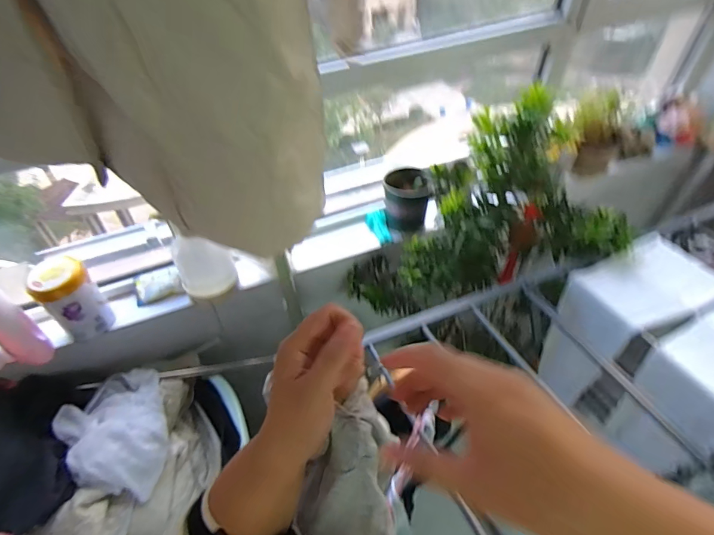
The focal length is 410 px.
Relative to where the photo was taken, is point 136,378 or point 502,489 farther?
point 136,378

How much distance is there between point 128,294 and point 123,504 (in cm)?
51.6

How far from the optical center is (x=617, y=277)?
2.942 ft

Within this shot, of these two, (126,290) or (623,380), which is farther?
(126,290)

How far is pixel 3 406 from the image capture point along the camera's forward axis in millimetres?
813

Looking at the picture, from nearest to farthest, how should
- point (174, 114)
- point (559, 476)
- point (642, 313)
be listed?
point (559, 476) → point (174, 114) → point (642, 313)

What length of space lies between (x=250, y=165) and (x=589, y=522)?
0.948ft

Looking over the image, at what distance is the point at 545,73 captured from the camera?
4.052 feet

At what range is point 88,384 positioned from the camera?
40.88 inches

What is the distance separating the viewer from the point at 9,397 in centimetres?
84.8

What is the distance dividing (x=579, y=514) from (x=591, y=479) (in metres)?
0.017

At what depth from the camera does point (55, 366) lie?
977 millimetres

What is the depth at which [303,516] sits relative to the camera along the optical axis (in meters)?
0.369

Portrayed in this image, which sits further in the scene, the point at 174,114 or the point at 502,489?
the point at 174,114

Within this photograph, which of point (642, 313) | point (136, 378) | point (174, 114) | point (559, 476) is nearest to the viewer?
point (559, 476)

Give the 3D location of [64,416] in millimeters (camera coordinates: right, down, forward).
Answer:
(-718, 365, 938)

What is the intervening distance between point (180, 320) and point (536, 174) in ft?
3.185

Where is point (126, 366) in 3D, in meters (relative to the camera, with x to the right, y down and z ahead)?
(-0.657, 0.281, 1.105)

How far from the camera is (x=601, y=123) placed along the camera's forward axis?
4.387 ft

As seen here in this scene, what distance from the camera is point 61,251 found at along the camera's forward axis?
142.4 centimetres

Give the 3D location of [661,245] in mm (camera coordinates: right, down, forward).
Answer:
(673, -51, 981)

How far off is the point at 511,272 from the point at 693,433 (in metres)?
0.451

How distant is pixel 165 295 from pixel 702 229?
1333 mm
